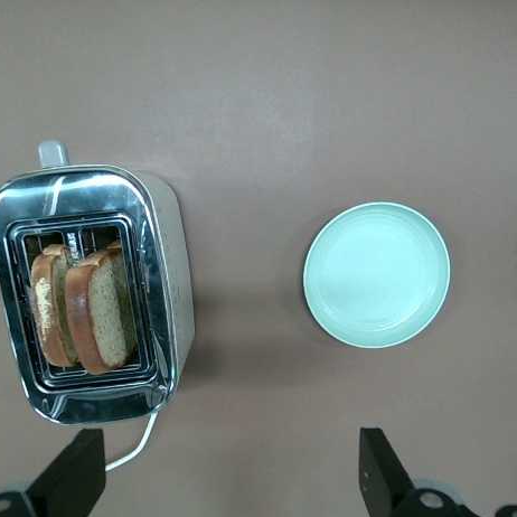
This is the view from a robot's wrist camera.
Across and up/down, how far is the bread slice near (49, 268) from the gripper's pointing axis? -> Move the gripper 0.167 m left and 0.049 m up.
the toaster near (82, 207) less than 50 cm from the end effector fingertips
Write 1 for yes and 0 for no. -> 1
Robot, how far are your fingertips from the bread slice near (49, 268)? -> My estimate: 0.268 m.
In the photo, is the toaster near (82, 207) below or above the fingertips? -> The toaster near (82, 207) appears above the fingertips in the photo.
